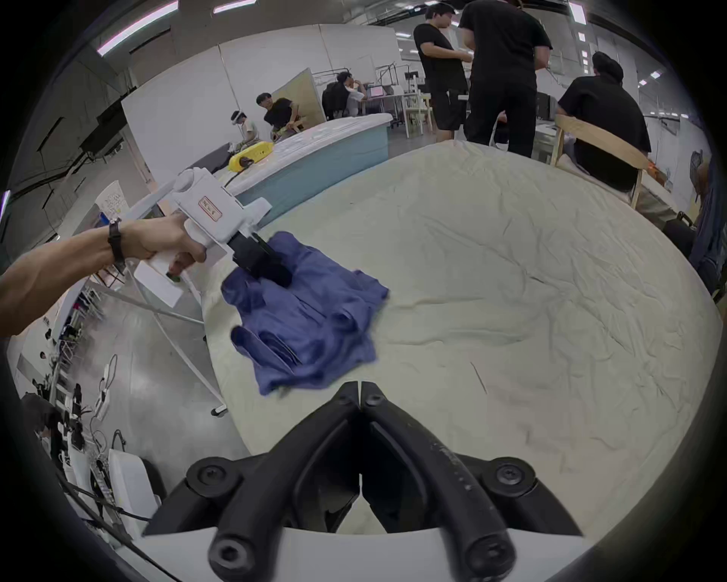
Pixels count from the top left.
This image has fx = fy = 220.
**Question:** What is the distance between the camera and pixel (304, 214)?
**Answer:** It's 52.3cm away.

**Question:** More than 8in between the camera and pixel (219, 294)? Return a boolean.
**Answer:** True

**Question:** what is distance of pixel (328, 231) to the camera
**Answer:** Pixel (328, 231) sits about 44.6cm away.

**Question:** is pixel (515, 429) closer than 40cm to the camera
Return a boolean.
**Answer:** True

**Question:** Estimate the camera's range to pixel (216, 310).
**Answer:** 37.3cm or so.

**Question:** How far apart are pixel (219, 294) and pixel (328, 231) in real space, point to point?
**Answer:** About 27.8cm, straight-line.

